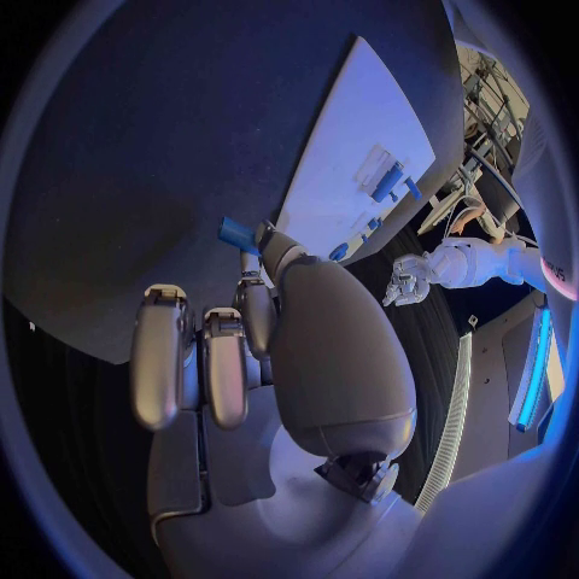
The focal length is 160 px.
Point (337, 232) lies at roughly 0.330 m from the camera.
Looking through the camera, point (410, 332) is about 1.162 m away.
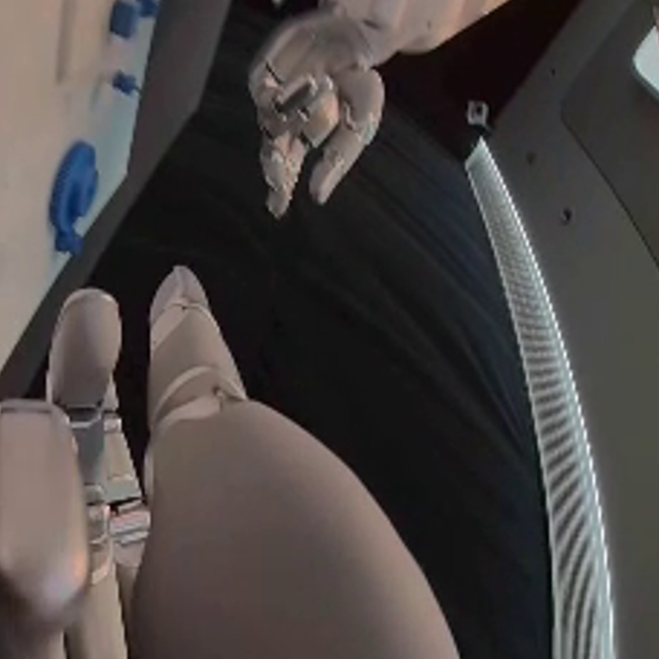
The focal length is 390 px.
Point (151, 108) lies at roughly 0.454 m from the camera.
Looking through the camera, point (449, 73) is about 2.831 m away.
